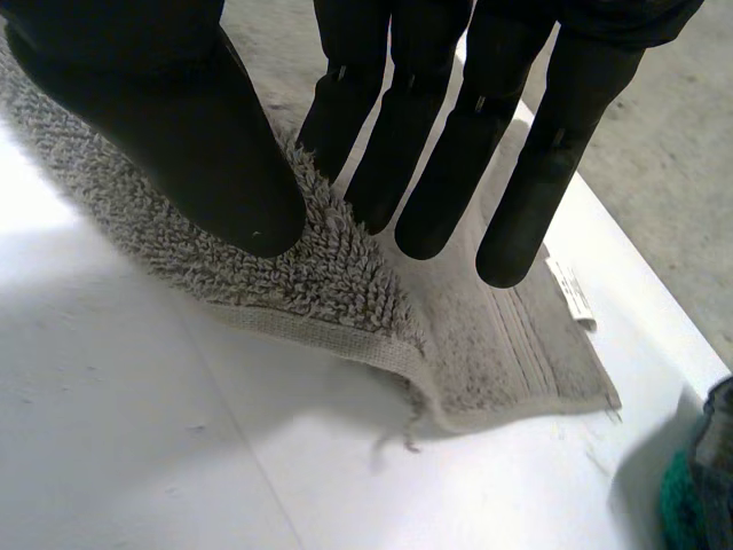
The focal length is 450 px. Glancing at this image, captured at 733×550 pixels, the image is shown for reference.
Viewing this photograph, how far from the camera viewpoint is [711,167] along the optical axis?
1.526 ft

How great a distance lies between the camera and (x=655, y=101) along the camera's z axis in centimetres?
48.5

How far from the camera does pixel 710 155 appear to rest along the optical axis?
464 mm

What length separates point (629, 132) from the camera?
50.9cm

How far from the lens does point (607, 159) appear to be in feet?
1.740

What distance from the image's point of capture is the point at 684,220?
0.492m
